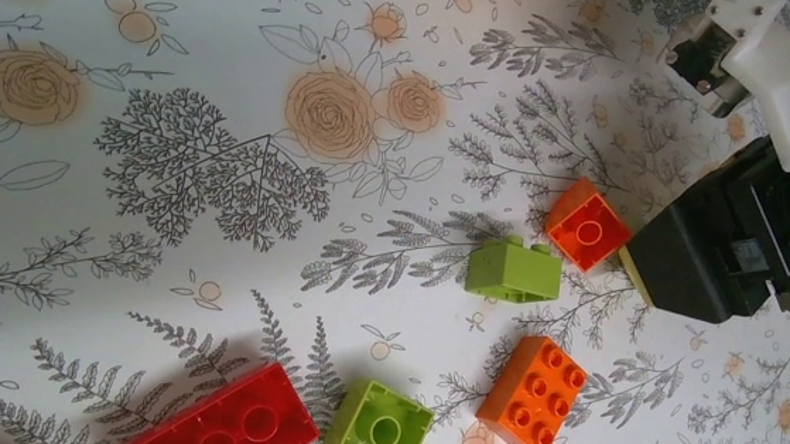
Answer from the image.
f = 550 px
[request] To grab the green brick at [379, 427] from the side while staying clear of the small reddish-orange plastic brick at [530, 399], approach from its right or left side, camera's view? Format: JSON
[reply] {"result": "left"}
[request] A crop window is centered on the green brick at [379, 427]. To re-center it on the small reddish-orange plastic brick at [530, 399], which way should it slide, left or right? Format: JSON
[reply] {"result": "right"}
